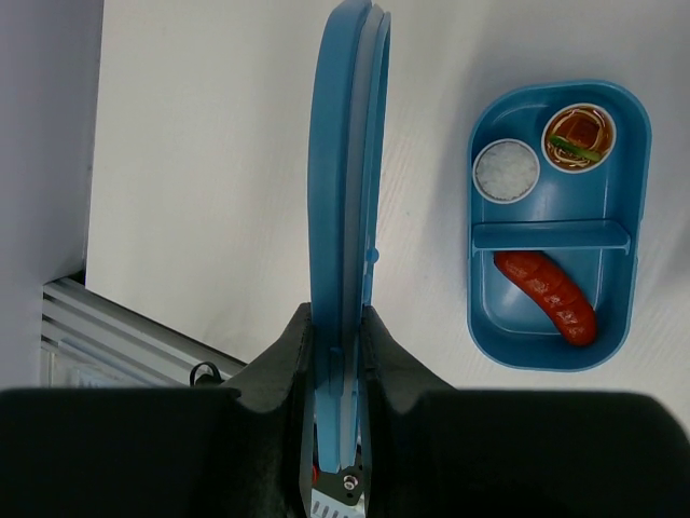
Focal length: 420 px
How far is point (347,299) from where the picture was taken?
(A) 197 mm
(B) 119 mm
B
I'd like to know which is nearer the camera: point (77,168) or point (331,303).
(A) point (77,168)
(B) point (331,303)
B
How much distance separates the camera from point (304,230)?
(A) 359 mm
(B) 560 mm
A
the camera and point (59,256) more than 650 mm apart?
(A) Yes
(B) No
B
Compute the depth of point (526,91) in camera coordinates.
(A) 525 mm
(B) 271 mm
B
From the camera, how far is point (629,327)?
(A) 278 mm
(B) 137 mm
A
